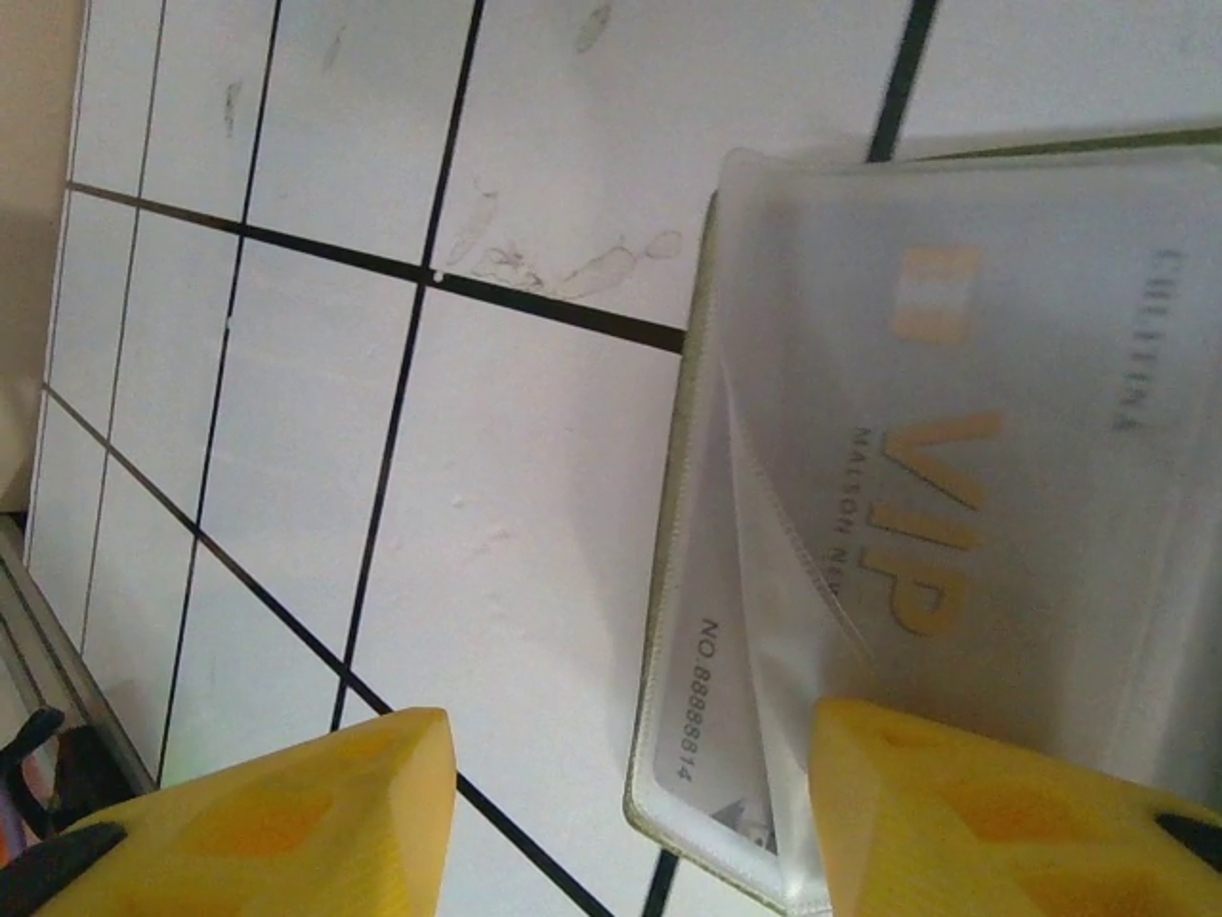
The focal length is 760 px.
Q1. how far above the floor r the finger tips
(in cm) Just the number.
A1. 2.9

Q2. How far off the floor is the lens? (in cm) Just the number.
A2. 10.1

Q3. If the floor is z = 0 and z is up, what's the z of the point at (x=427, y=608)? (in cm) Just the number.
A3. 0.0

